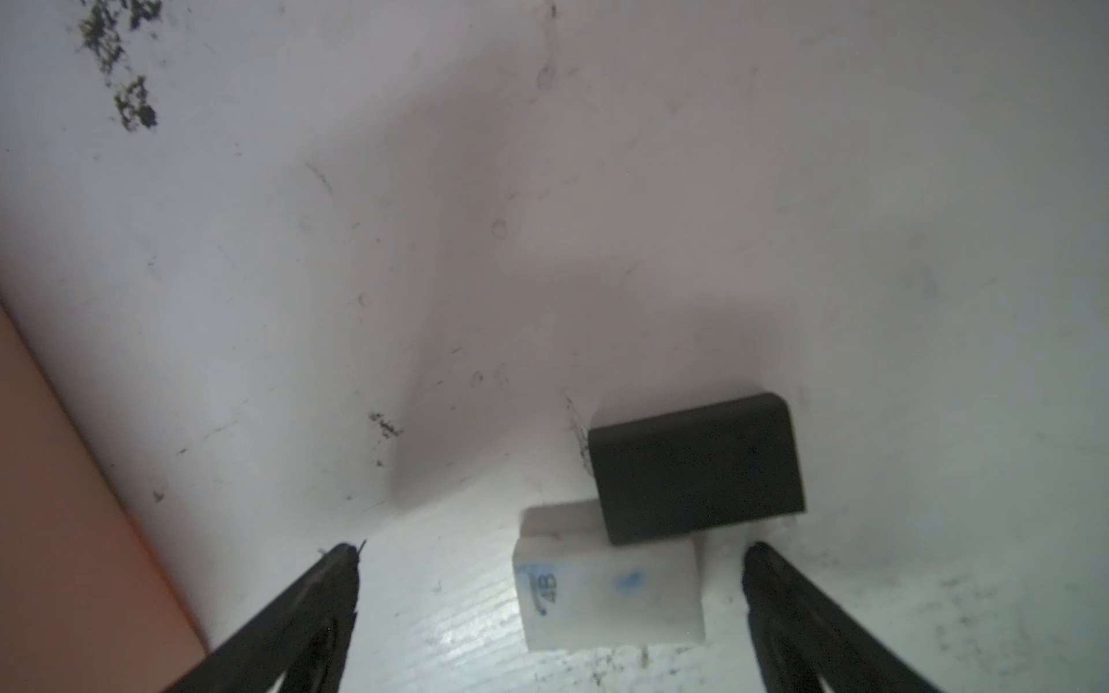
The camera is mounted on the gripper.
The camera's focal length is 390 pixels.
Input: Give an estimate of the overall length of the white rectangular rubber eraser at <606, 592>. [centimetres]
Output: 4.4
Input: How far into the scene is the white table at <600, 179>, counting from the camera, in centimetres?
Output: 9.2
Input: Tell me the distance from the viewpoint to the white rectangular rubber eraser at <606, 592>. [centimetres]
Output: 9.4
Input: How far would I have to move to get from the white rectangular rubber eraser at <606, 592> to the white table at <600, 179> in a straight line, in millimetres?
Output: 92
